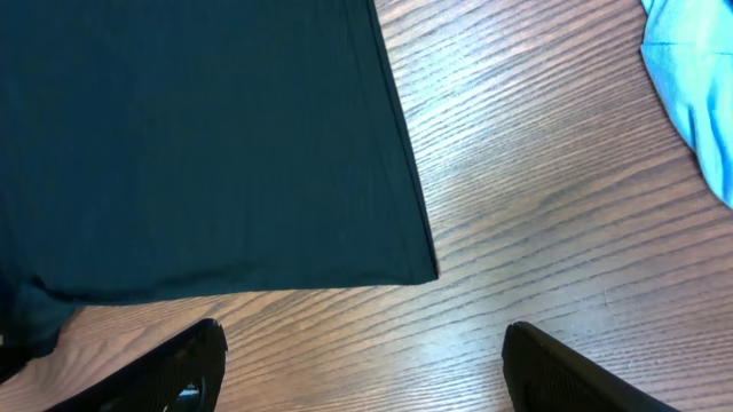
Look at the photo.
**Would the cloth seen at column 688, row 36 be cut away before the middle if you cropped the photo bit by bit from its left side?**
no

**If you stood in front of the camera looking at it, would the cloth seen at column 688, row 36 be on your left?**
yes

